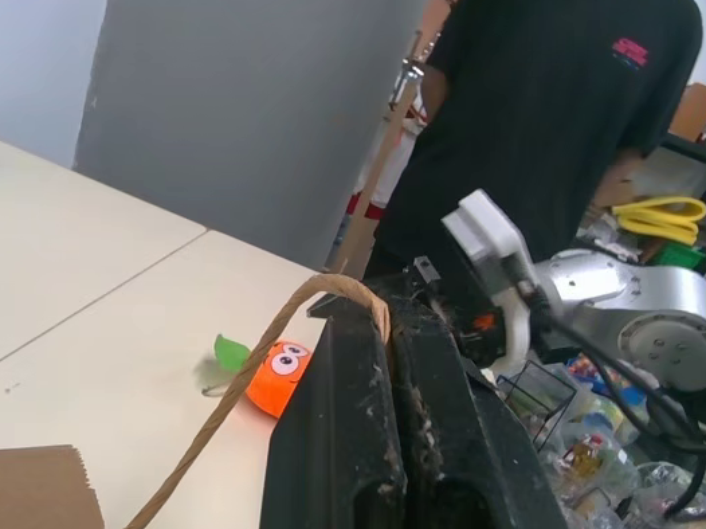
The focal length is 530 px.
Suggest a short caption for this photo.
Robot gripper holding twine above a table

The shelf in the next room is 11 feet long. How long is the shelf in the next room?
11 feet

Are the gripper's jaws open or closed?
The jaws are closed, pinching a piece of brown twine.

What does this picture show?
A dark gripper holds a brown cord over a pale table with an orange toy with cartoon eyes on it, while a person in a black shirt stands behind near a robot arm and a pile of clutter.

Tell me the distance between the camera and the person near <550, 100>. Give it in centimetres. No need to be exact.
90 cm

